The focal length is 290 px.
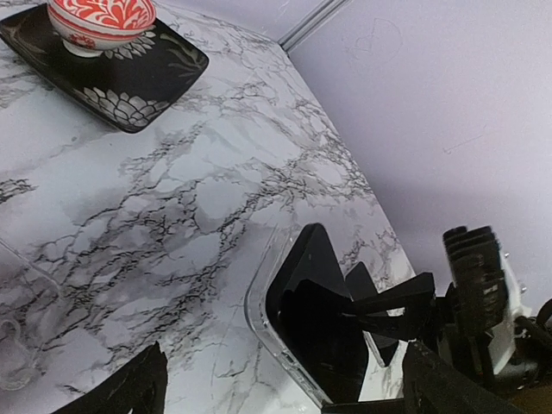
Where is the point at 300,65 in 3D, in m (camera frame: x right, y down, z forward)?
(0.050, -0.388, 0.699)

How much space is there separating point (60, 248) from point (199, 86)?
0.262 metres

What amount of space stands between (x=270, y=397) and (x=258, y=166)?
252mm

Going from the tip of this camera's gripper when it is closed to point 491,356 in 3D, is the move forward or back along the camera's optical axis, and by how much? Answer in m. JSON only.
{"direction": "forward", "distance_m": 0.028}

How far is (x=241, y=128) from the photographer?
35.8 cm

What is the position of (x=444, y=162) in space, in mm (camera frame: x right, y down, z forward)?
(353, -109, 557)

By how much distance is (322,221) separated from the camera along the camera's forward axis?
393 mm

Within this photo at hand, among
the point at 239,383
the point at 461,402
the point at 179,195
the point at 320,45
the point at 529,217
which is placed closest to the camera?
the point at 461,402

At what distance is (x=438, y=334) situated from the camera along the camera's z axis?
187 millimetres

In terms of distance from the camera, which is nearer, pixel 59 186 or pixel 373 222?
pixel 59 186

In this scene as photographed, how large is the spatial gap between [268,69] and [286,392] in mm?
515

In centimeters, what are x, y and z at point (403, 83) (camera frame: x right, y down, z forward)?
(27.2, -28.9, 56.8)

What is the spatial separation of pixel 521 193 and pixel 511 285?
1.806ft

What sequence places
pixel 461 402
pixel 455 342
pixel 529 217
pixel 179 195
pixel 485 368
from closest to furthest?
pixel 461 402
pixel 485 368
pixel 455 342
pixel 179 195
pixel 529 217

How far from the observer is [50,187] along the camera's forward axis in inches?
6.42

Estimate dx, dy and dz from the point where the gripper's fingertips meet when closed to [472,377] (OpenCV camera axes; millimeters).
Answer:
(102, 36, 24)

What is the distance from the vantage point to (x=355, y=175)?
0.554m

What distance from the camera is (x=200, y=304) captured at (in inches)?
8.42

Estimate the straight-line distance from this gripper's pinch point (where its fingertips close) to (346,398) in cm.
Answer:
9.0

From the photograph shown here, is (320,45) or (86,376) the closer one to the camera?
(86,376)

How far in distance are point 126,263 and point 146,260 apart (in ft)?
0.053

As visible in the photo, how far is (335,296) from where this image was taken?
18.4cm

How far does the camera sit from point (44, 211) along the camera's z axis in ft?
0.506

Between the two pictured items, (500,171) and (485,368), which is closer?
(485,368)

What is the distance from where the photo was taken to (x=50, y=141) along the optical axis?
0.570 feet

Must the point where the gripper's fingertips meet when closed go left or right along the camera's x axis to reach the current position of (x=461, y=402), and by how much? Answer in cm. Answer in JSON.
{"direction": "right", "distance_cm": 4.5}

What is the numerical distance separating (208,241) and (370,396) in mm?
268
